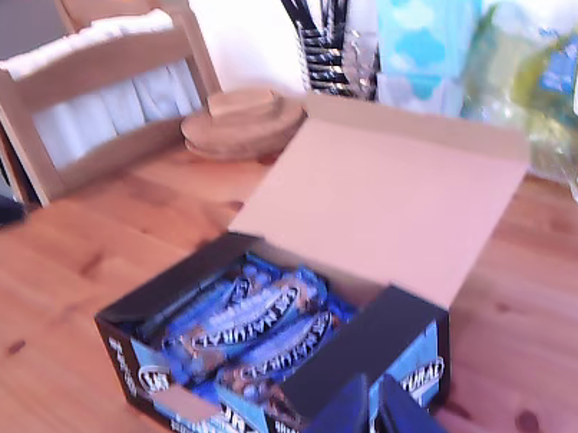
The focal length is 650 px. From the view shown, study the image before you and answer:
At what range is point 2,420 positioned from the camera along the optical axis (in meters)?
0.562

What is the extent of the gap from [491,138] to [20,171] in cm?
69.4

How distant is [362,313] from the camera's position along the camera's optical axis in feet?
1.507

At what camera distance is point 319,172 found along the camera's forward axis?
0.595 metres

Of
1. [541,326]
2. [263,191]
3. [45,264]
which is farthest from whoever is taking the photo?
[45,264]

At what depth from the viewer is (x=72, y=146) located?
3.219 feet

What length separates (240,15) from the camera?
109.8 centimetres

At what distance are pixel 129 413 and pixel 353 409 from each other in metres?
0.471

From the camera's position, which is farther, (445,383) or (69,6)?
(69,6)

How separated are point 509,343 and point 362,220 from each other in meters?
0.166

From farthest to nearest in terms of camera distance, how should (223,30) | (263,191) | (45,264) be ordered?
(223,30) → (45,264) → (263,191)

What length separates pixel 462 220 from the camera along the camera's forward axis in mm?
493

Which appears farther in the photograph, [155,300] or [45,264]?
[45,264]

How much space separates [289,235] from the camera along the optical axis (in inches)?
22.20

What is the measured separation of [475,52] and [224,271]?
1.499ft

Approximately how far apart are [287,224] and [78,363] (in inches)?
9.11

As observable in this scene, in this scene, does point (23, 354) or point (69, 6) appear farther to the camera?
point (69, 6)

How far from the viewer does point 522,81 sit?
2.465 feet

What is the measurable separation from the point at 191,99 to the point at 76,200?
28.1cm

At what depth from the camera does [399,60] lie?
2.651ft

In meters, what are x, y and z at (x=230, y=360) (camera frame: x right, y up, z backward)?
(-0.041, -0.100, -0.450)

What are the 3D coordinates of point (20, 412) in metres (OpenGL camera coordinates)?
(-0.223, -0.165, -0.566)

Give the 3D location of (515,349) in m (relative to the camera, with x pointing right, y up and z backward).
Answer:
(0.191, -0.112, -0.527)
